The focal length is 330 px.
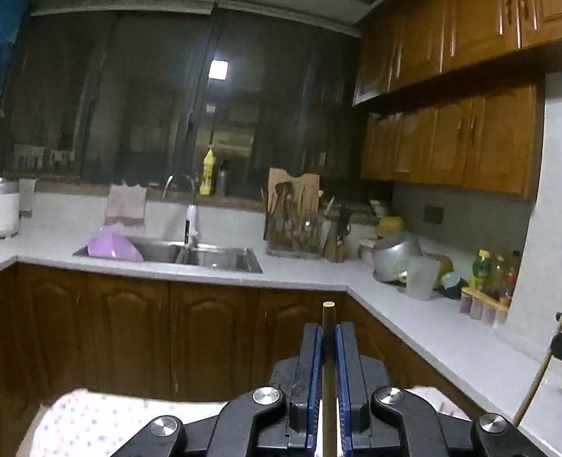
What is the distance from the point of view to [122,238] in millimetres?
1456

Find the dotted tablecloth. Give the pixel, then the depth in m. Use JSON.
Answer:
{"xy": [71, 438], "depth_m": 0.384}

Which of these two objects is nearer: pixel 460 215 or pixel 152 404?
pixel 152 404

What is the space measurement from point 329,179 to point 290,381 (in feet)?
6.462

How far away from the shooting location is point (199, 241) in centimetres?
174.3

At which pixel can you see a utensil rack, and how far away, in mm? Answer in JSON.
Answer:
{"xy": [295, 222], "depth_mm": 1675}

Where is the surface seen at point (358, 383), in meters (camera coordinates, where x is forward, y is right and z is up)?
(0.081, 0.020, -0.042)

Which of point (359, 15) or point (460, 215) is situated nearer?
point (460, 215)

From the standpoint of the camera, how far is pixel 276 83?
6.245ft

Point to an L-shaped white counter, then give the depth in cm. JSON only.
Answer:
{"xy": [438, 324], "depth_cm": 97.2}

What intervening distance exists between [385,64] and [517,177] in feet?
3.297

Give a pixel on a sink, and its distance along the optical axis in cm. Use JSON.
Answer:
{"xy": [200, 254], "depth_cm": 153.7}

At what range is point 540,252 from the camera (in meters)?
0.762

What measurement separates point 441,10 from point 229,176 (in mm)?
1396

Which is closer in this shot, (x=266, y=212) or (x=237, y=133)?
(x=266, y=212)

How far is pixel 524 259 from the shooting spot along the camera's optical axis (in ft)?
2.711

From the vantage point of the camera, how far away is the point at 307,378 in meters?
0.084

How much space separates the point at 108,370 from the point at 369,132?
1874 millimetres

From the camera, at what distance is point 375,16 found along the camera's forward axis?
163.7cm

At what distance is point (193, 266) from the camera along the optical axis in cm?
129.8

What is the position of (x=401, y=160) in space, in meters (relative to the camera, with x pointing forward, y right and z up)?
(1.541, 0.581, 0.338)
